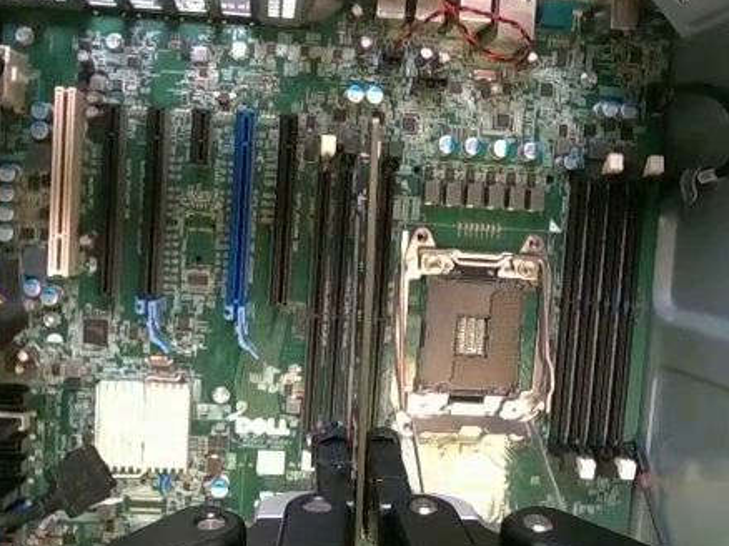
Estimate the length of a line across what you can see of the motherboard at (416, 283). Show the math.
Actual size ≈ 30.4 cm
Endpoints: (22, 295), (649, 277)
Size in pixels = √((649 − 22)² + (295 − 277)²) = 627 px
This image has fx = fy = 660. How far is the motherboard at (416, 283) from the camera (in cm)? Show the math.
Depth = focal length × actual size / size in pixels = 660 × 30.4 / 627 = 32.0 cm
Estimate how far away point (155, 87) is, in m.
0.308
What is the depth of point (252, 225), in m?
0.314
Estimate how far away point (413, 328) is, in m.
0.321
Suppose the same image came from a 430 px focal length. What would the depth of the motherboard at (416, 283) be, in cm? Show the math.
Depth = focal length × actual size / size in pixels = 430 × 30.4 / 627 = 20.8 cm
